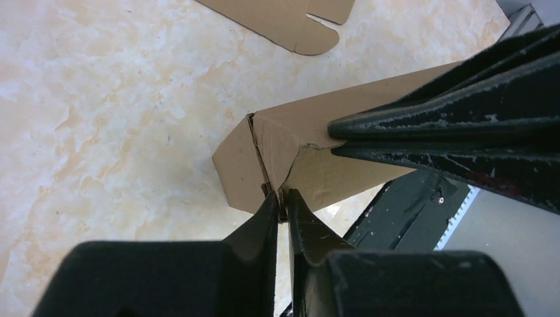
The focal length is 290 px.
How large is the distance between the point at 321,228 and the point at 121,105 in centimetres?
28.1

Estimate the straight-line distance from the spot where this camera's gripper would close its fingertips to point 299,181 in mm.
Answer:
12

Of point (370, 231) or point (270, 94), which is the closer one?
point (270, 94)

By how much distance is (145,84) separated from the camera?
0.303m

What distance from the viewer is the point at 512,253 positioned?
0.461 m

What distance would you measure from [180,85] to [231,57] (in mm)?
69

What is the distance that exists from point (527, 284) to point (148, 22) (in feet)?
2.217

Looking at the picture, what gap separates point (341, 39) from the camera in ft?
1.292

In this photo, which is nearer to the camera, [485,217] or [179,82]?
[179,82]

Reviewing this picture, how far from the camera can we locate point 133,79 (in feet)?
0.983

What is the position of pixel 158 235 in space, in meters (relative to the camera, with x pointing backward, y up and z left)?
(-0.294, -0.079, 0.131)

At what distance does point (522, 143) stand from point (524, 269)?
0.551 meters

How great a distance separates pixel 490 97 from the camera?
0.072 m

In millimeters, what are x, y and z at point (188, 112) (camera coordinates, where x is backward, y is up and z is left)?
(-316, 51, 107)

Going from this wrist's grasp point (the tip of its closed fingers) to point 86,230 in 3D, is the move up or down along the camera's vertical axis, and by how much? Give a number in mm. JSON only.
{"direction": "down", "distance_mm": 50}

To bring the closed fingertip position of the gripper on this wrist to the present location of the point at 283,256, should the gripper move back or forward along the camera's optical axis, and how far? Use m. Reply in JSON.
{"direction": "back", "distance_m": 0.061}

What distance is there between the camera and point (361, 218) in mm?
378

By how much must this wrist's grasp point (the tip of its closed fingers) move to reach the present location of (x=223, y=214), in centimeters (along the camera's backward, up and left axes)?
(-16.9, -4.3, 6.8)

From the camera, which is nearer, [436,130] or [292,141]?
[436,130]

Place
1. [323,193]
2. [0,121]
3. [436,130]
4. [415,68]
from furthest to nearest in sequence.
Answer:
[415,68], [0,121], [323,193], [436,130]

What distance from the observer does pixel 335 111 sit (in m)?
0.142

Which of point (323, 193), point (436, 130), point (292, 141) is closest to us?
point (436, 130)

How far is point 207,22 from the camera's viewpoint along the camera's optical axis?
33.3 centimetres

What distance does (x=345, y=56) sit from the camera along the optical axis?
0.393m

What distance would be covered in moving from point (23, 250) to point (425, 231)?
0.460m

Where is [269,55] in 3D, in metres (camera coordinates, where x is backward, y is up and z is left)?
(-0.355, 0.128, 0.019)

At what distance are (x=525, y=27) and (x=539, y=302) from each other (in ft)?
1.623
